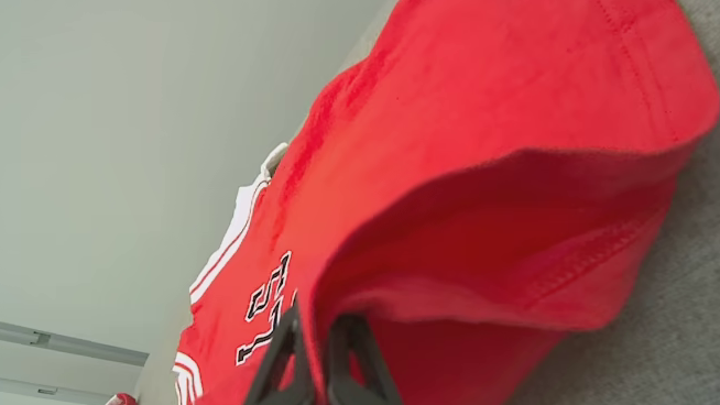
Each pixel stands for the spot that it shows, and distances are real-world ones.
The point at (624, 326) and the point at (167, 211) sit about 30.8 in from each other.
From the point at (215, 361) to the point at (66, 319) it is 30.7 in.
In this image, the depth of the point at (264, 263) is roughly 13.7 in.
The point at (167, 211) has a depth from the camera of 33.0 in.
